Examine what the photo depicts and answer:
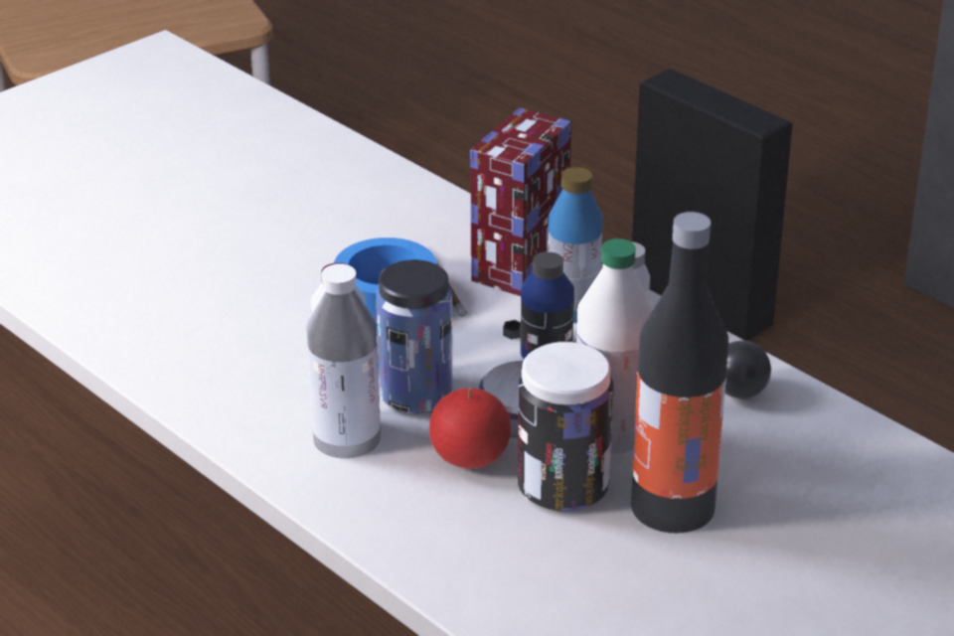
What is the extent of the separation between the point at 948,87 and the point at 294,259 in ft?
4.965

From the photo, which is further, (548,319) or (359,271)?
(359,271)

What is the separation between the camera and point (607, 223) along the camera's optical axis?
12.144 ft

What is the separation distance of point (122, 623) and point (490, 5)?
2.062 meters

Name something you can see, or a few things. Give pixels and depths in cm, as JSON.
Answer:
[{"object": "jar", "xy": [564, 426], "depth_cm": 174.7}]

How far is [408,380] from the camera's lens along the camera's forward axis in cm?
190.0

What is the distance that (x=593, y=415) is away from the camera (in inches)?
68.86

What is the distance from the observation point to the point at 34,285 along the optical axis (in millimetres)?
2117

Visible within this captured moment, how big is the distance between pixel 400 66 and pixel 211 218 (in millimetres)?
2043

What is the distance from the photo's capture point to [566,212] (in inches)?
78.44

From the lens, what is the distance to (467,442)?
181.7cm

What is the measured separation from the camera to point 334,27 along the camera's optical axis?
437.7 cm

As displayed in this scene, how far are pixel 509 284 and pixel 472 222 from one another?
0.077m

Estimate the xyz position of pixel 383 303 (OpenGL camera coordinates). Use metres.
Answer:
(-0.088, 0.013, -1.872)

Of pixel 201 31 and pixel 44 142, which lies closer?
pixel 44 142

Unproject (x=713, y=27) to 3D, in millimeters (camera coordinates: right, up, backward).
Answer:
(514, 633, -4372)

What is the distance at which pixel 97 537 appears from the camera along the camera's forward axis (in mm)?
2973

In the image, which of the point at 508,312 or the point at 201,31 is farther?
the point at 201,31
